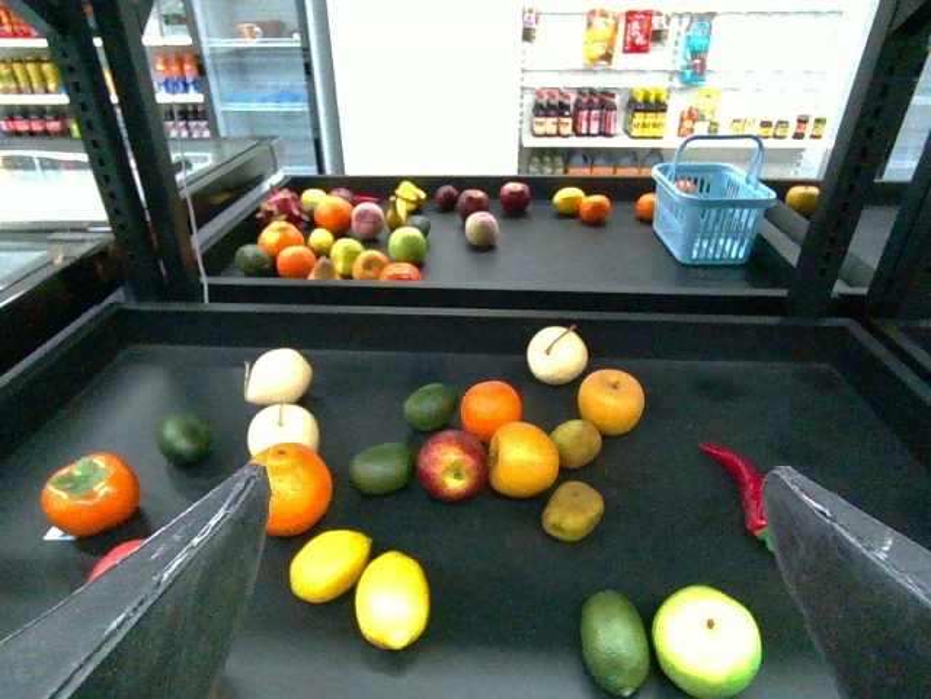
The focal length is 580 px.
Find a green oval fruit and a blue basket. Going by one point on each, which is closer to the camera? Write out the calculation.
Green oval fruit: at (616, 647), depth ≈ 47.8 cm
Blue basket: at (709, 226), depth ≈ 134.5 cm
Compare the depths: 47.8 < 134.5
Answer: green oval fruit
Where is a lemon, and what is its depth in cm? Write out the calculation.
Location: (328, 567)
Edge pixels: (291, 566), (365, 566)
Size in the image = 365 − 291 = 74 px
Real size ≈ 7.0 cm
Distance from the camera = focal length × real size ÷ size in the image = 580 × 7.0 ÷ 74 = 54.9 cm
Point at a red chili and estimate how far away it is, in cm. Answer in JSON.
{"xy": [738, 466], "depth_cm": 69.3}
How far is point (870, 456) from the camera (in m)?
0.740
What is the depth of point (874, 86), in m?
0.783
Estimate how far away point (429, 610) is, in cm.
55.2
